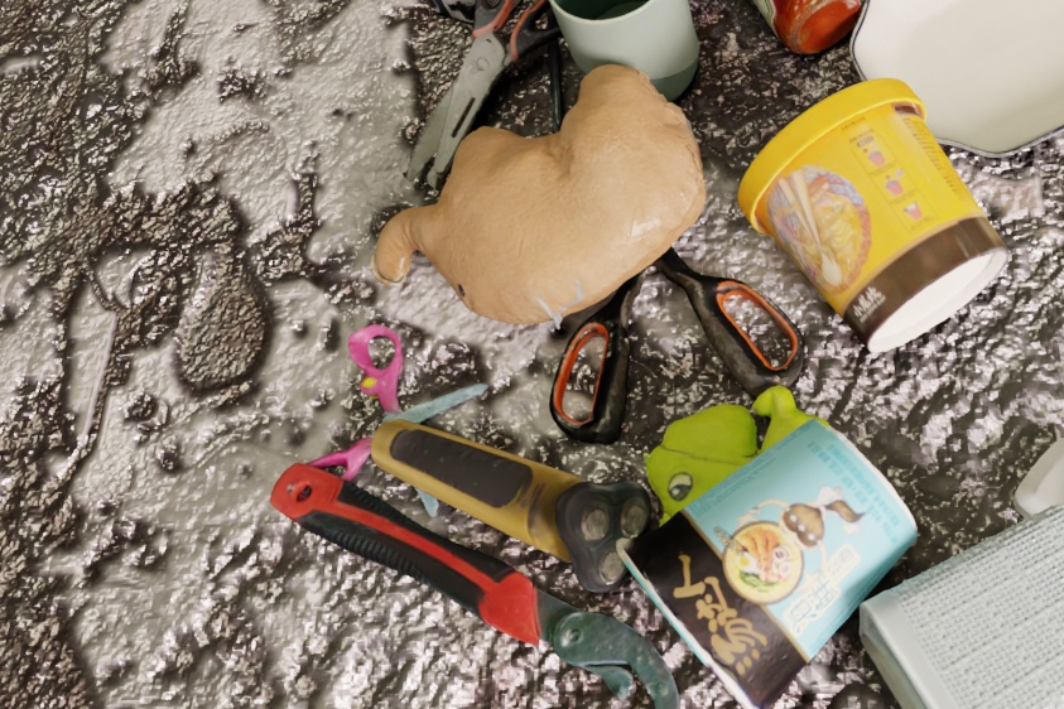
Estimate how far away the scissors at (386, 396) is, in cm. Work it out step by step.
Edge pixels: (400, 338), (343, 477)
Real span parallel to the image plane ≈ 9.1 cm
Span in the image = √((400 − 343)² + (477 − 338)²) = 150 px
Focal length ≈ 1160 px
Distance from the camera = focal length × real span / span in the image = 1160 × 9.1 / 150 = 70.4 cm
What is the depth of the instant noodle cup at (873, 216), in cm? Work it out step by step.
Edge pixels: (800, 114), (951, 317)
Real span parallel to the image plane ≈ 14.1 cm
Span in the image = √((951 − 800)² + (317 − 114)²) = 253 px
Distance from the camera = focal length × real span / span in the image = 1160 × 14.1 / 253 = 64.6 cm
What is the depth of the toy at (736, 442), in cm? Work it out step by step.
Edge pixels: (650, 485), (788, 388)
Real span parallel to the image plane ≈ 9.3 cm
Span in the image = √((788 − 650)² + (485 − 388)²) = 169 px
Distance from the camera = focal length × real span / span in the image = 1160 × 9.3 / 169 = 63.8 cm
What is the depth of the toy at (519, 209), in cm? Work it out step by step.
Edge pixels: (382, 281), (688, 121)
Real span parallel to the image plane ≈ 20.9 cm
Span in the image = √((688 − 382)² + (281 − 121)²) = 345 px
Distance from the camera = focal length × real span / span in the image = 1160 × 20.9 / 345 = 70.3 cm
